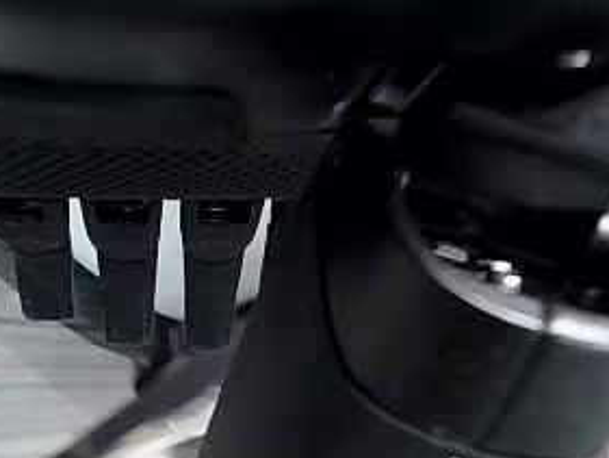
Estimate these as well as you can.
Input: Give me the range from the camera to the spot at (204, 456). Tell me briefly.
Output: In this image, the depth of the spot at (204, 456) is roughly 77mm.
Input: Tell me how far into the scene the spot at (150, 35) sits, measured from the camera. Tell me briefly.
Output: The z-distance from the camera to the spot at (150, 35) is 52mm.
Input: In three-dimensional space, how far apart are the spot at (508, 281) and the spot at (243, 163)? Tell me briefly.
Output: The distance of the spot at (508, 281) from the spot at (243, 163) is about 32mm.
